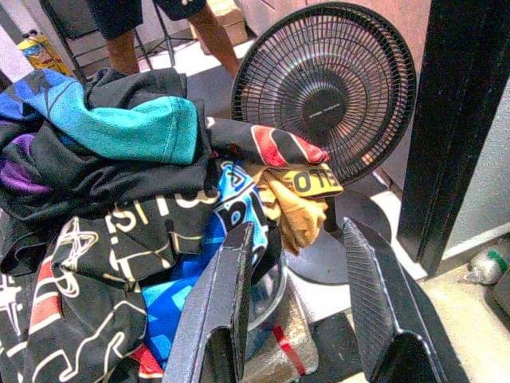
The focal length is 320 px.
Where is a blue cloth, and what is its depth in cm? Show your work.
Location: (237, 207)
Endpoints: (152, 351), (255, 187)
Span in pixels = √((255 − 152)² + (351 − 187)²) = 194 px
True span ≈ 16.8 cm
Distance from the camera = focal length × true span ÷ span in pixels = 320 × 16.8 ÷ 194 = 27.7 cm
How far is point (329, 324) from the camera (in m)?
0.789
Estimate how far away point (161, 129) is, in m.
0.239
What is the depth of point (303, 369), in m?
0.683
